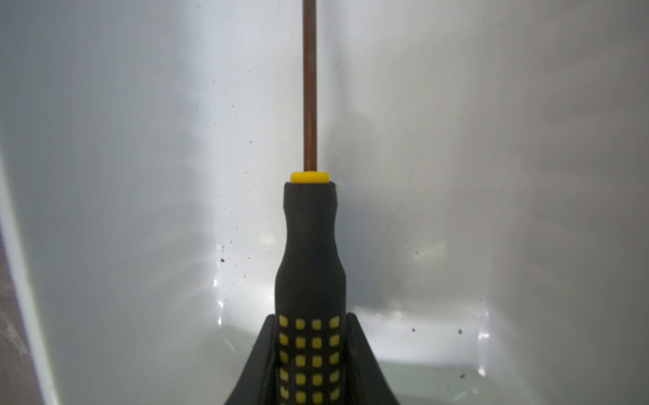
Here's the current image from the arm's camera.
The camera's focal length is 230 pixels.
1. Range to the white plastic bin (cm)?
9
